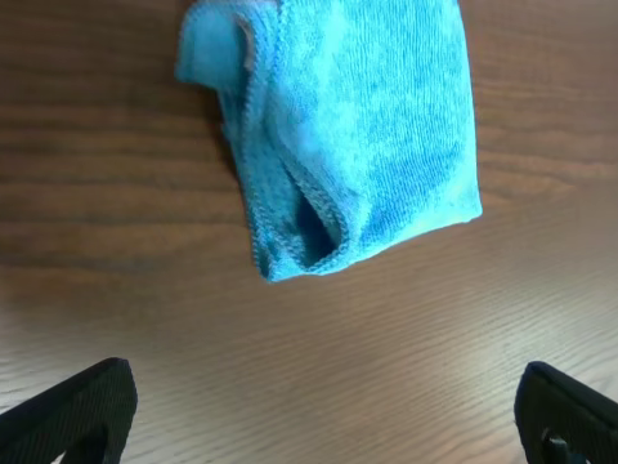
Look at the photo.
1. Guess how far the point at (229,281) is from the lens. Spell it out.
Twenty centimetres
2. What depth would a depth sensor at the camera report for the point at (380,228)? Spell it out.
Twenty centimetres
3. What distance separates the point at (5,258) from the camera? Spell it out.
Fifteen centimetres
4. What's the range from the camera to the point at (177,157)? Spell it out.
Nineteen centimetres
